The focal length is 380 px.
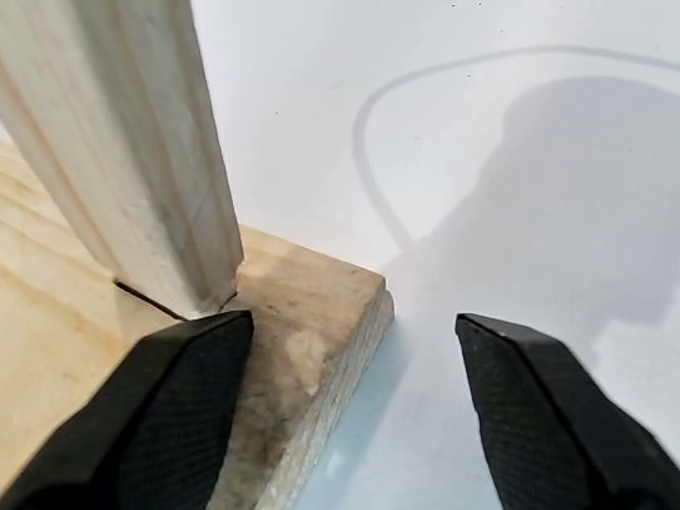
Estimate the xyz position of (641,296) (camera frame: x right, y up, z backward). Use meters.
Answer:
(0.096, -0.013, -0.118)

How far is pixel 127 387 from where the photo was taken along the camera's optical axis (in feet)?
0.194

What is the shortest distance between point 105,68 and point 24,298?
9.2 cm

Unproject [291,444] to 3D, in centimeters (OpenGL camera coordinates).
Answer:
(-1.1, -4.4, -8.4)

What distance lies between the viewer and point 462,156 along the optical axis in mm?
165

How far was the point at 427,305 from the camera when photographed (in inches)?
4.99

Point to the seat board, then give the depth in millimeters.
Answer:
(65, 385), 97 millimeters

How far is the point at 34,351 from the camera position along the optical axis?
105mm

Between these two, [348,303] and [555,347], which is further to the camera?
[348,303]

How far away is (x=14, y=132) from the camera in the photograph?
0.085 metres

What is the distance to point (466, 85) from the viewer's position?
0.619ft

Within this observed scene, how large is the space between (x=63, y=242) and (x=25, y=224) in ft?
0.077

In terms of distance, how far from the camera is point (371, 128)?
18.5 cm

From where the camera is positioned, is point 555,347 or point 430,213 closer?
point 555,347

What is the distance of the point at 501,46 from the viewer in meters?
0.199

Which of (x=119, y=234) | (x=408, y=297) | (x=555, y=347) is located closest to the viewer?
(x=555, y=347)

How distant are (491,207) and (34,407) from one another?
15.7cm

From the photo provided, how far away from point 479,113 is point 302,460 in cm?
16.0
